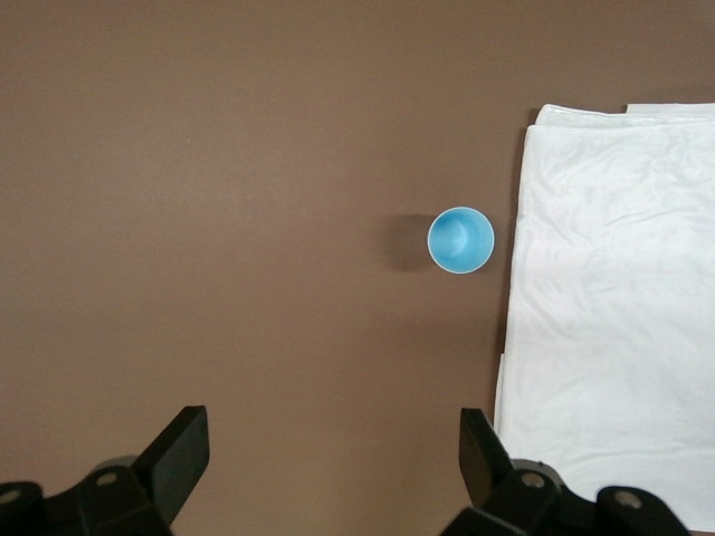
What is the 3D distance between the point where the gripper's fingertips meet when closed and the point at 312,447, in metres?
0.493

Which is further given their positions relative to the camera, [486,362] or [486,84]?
[486,362]

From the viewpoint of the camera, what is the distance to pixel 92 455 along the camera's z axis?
2.039 ft

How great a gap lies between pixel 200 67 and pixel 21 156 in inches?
10.62

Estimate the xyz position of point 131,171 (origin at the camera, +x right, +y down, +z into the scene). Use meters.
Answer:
(-0.307, -0.136, 0.575)

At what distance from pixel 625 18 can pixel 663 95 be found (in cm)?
11.0

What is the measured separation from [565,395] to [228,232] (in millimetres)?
511

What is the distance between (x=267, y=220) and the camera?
0.580 metres

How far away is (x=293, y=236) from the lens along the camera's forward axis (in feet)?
1.911

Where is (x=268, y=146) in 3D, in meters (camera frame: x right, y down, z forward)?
(-0.122, -0.166, 0.570)

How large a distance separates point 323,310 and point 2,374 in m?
0.465

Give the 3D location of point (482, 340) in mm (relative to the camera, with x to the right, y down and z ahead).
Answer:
(167, 92, 596)

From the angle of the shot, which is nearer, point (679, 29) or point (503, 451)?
point (503, 451)

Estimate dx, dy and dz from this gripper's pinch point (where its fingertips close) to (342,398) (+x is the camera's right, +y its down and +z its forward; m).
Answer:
(-0.016, 0.113, 0.443)

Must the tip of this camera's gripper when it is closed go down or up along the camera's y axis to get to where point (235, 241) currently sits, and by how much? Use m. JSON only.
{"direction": "up", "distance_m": 0.104}

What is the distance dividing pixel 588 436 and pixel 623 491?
1.925ft

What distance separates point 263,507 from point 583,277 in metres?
0.558

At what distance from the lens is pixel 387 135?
567 millimetres

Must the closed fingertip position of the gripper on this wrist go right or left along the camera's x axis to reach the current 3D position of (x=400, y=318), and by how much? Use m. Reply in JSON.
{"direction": "right", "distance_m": 0.064}

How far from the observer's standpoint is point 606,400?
59.0 centimetres

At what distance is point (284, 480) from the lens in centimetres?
62.3

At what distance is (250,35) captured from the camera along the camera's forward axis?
21.81 inches

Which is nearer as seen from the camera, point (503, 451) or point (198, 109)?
point (503, 451)

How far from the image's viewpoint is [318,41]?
554mm

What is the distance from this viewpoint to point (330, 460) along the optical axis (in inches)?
24.35
